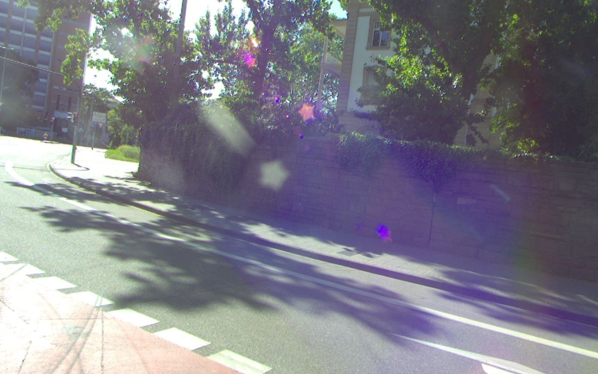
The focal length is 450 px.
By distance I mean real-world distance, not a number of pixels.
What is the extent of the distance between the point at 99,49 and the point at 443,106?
19.2 metres

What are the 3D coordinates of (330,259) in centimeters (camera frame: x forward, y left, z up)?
(886, -62, -137)

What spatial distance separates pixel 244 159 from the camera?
14.4 m

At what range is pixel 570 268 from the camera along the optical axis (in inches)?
361

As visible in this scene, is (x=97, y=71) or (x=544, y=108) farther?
(x=97, y=71)

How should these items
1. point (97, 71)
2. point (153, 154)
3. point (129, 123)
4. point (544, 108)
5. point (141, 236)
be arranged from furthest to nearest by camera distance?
point (129, 123) > point (97, 71) > point (153, 154) > point (544, 108) > point (141, 236)

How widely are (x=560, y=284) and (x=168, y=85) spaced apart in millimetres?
19522

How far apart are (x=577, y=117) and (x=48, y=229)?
1233 cm

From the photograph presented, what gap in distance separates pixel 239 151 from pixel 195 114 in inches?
202

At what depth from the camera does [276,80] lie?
87.3 feet

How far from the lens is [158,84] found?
22545 millimetres

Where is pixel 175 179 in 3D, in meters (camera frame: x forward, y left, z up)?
(18.02, 4.86, 0.29)

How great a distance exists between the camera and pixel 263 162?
1391 centimetres

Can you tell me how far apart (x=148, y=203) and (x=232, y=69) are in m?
17.4

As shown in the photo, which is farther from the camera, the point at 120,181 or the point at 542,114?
the point at 120,181

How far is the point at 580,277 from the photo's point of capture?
9046 mm

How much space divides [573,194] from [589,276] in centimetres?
165

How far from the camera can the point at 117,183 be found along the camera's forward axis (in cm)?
1911

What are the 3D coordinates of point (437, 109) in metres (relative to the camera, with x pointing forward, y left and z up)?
(14.53, -4.57, 2.46)

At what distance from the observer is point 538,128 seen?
12.6 m

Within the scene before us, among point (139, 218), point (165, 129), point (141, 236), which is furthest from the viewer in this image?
point (165, 129)

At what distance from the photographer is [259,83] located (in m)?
26.8

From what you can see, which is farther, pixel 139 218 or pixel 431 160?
pixel 139 218
